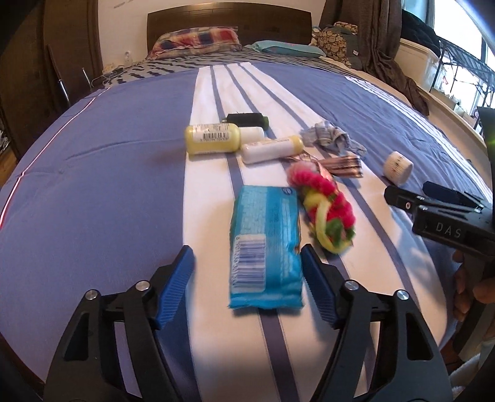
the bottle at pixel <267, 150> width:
0.02 m
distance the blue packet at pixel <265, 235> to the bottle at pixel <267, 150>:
0.10 m
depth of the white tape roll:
0.15 m
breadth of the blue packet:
0.04 m
